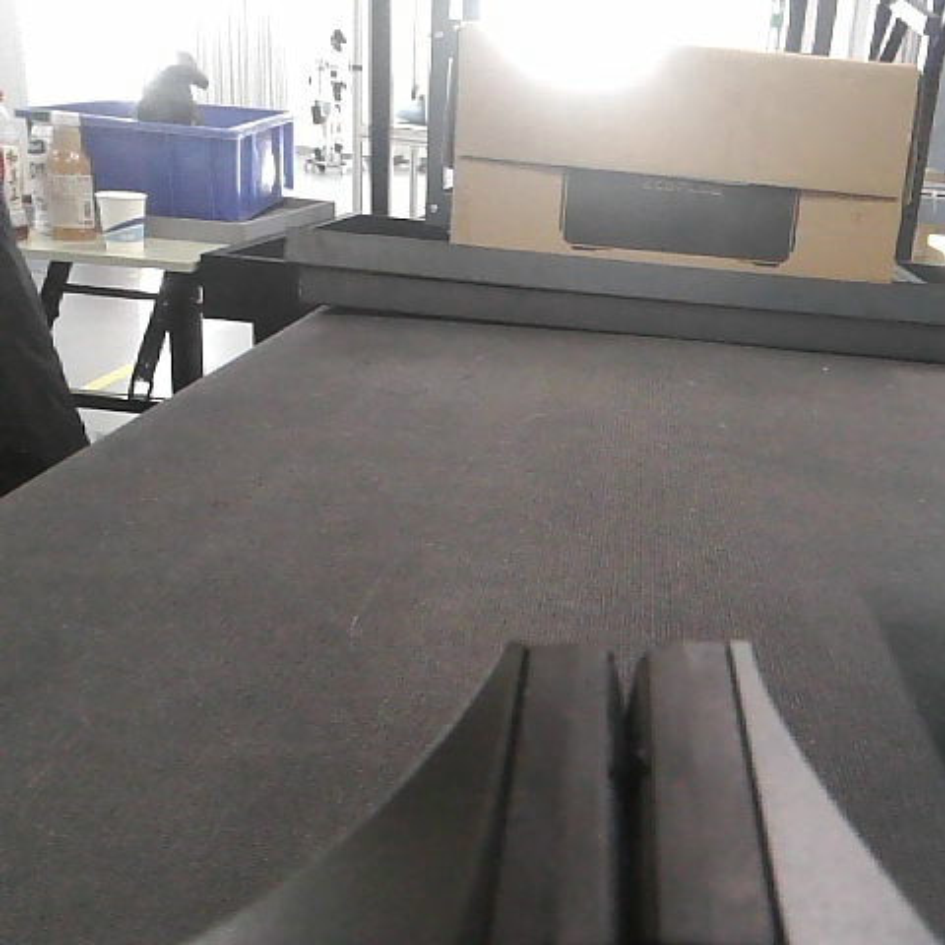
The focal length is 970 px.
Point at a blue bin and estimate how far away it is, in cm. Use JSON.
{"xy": [221, 168], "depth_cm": 145.4}
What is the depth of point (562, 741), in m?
0.089
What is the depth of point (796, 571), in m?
0.524
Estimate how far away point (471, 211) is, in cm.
96.6
